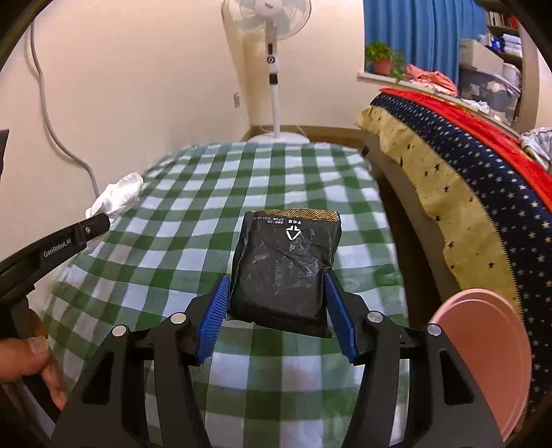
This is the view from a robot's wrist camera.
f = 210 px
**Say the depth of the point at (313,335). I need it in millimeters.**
103 mm.

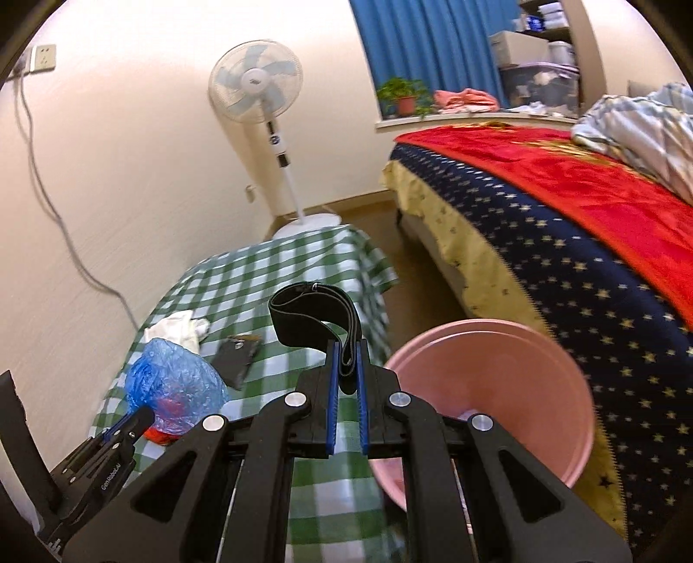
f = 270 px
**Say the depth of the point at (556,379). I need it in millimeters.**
228 mm.

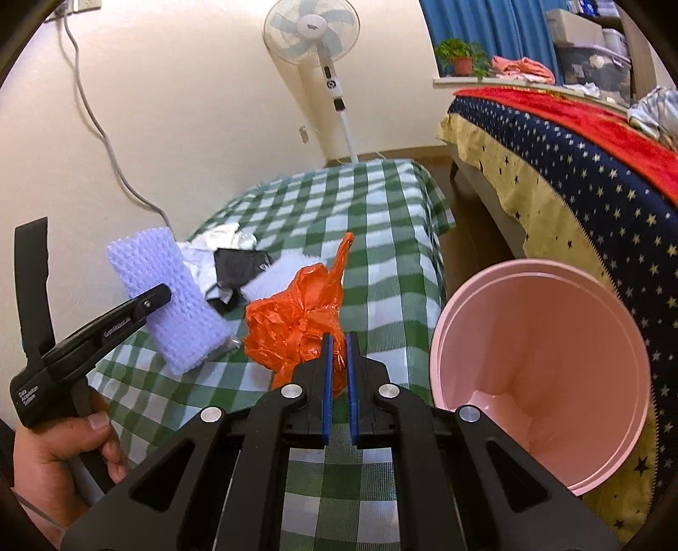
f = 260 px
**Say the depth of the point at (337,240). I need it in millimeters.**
341 mm.

